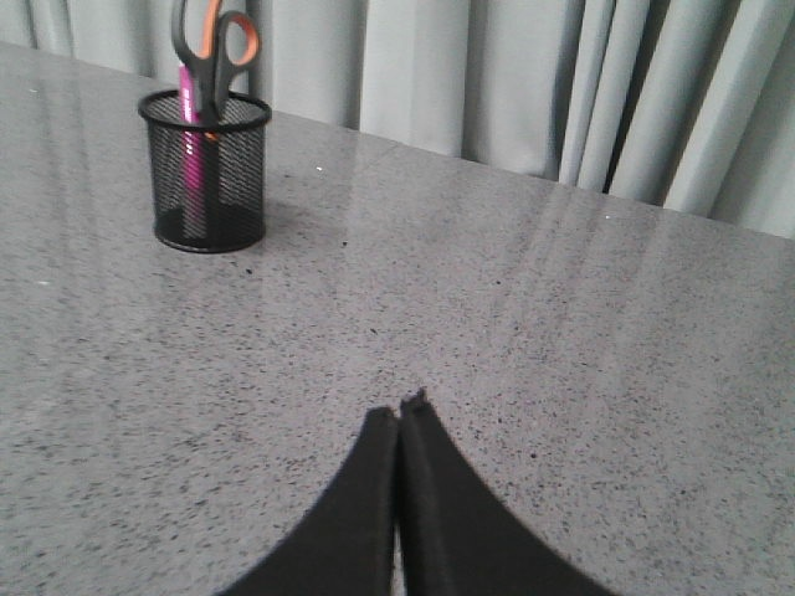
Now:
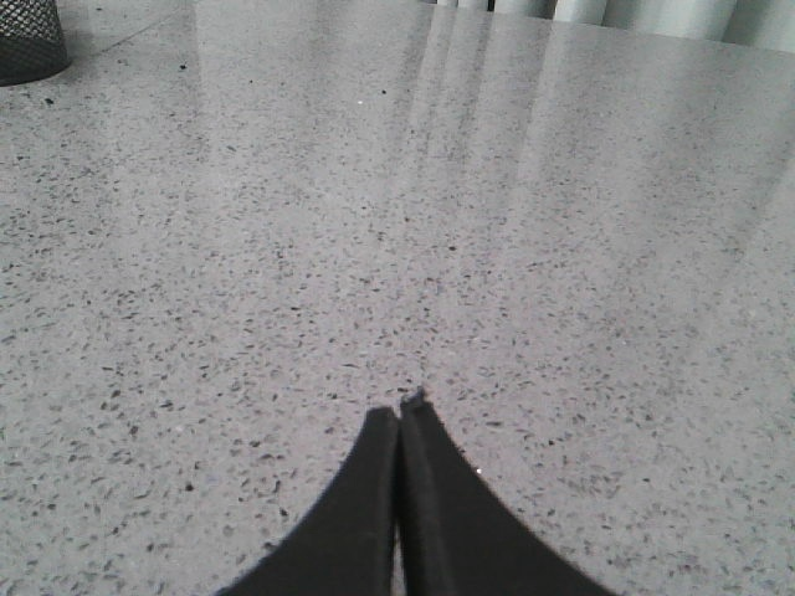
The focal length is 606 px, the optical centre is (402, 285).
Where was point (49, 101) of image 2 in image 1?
[248, 271]
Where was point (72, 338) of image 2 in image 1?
[257, 493]
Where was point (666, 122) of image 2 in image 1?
[746, 342]
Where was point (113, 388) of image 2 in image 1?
hidden
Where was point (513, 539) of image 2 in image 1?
on the gripper
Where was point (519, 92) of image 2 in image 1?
[615, 293]
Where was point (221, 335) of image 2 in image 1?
hidden
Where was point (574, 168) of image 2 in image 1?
[650, 384]
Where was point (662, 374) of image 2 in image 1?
out of view
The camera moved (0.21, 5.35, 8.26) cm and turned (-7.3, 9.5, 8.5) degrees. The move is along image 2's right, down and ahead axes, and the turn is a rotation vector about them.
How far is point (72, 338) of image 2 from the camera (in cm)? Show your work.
Same point in image 1: (257, 493)
Lens distortion: small
Without the rotation = (257, 493) rotated by (7.3, -9.5, -8.5) degrees = (181, 445)
Parallax in x = 181 - 72 = 109 px
Pixels from centre = 181 - 402 = -221 px
Depth = (focal length × move right - pixels from centre × move ahead) / parallax = (606 × 0.21 - (-221) × 8.26) / 109 = (127.26 - (-1825.46)) / 109 = 1952.72 / 109 = 17.9 cm
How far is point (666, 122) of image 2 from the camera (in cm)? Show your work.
Same point in image 1: (746, 342)
Lens distortion: small
Without the rotation = (746, 342) rotated by (7.3, -9.5, -8.5) degrees = (623, 223)
Parallax in y = 223 - 122 = 101 px
Pixels from centre = 223 - 285 = -62 px
Depth = (focal length × move down - pixels from centre × move ahead) / parallax = (606 × 5.35 - (-62) × 8.26) / 101 = (3242.1 - (-512.12)) / 101 = 3754.22 / 101 = 37.2 cm
